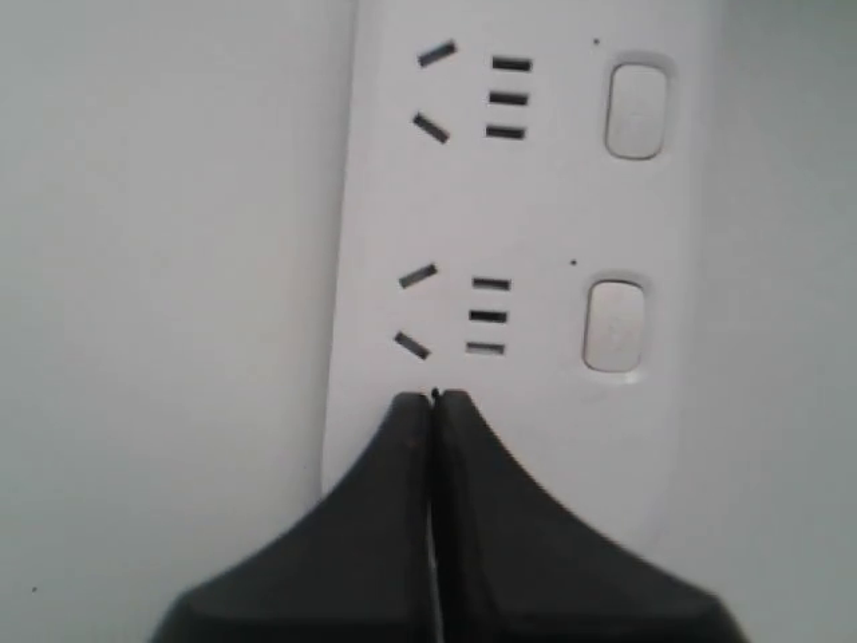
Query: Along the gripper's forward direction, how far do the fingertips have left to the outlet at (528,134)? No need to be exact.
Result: 3 centimeters
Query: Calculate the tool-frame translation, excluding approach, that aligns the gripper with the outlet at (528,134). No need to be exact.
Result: 2 centimeters to the right and 6 centimeters up
